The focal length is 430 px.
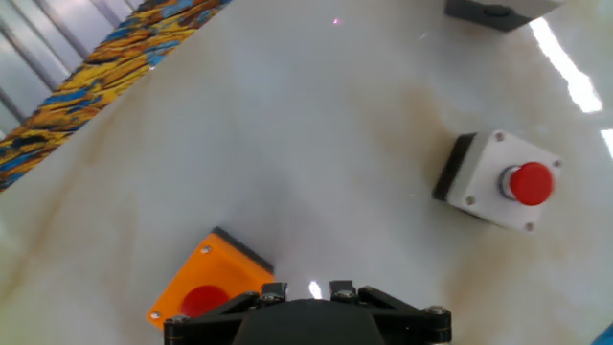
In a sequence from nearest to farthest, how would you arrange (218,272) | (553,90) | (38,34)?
(218,272) → (38,34) → (553,90)

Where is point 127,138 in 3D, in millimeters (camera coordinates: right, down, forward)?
(-170, -38, 405)

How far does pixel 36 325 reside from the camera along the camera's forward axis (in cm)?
40.4

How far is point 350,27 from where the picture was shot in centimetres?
42.0

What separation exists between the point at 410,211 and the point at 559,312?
19.5 centimetres

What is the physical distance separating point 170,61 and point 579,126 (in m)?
0.414

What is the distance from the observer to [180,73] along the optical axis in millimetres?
408

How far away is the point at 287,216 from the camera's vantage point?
1.386 ft

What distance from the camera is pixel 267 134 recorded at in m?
0.417

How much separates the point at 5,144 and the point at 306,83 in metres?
0.282

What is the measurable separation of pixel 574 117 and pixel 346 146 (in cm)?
23.8

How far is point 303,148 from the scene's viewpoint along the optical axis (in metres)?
0.421

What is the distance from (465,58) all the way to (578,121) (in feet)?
0.450

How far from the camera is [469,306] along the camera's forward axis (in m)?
0.444

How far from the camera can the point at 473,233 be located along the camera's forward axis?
0.442 meters

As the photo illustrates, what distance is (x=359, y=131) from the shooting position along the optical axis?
0.426 m

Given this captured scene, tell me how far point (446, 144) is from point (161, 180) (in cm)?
28.1

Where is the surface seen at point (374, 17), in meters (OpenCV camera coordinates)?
(0.062, -0.156, 0.422)

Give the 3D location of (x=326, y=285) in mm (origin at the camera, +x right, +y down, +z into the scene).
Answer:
(16, 105, 429)

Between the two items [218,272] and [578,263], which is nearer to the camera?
[218,272]

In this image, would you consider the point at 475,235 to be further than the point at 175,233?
Yes

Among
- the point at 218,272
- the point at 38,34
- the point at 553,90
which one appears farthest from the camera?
the point at 553,90

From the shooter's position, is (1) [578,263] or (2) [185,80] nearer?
(2) [185,80]
